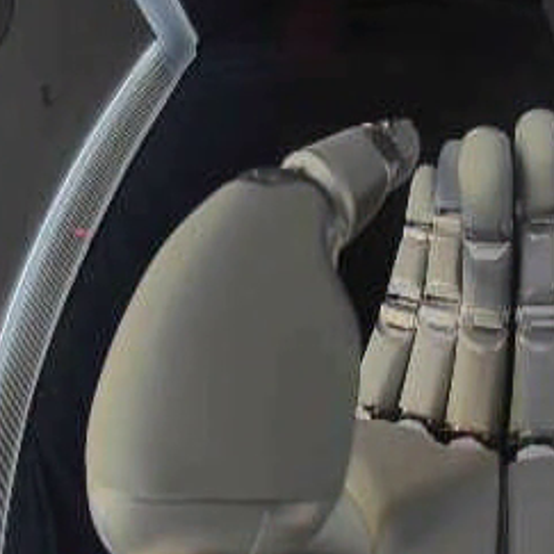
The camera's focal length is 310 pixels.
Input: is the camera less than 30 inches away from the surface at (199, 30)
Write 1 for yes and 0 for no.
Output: 0
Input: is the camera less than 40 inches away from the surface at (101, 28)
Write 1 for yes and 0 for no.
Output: 0
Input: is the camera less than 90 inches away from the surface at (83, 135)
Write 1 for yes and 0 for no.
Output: 1
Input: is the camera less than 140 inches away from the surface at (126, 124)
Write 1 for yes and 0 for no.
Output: 1
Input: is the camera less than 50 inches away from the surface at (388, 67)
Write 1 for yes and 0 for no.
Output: 1
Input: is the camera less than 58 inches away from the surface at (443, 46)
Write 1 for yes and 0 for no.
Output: 1
